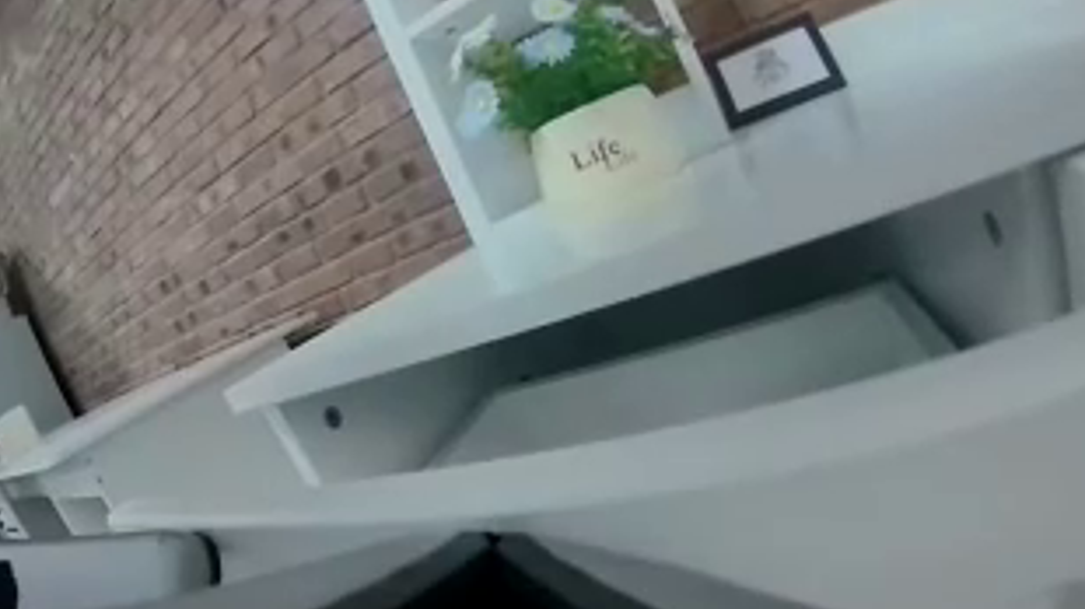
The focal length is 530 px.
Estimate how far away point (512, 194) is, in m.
0.666
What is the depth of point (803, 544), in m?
0.095
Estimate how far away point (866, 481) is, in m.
0.090
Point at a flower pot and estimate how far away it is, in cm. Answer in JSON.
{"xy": [582, 124], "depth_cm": 40.2}
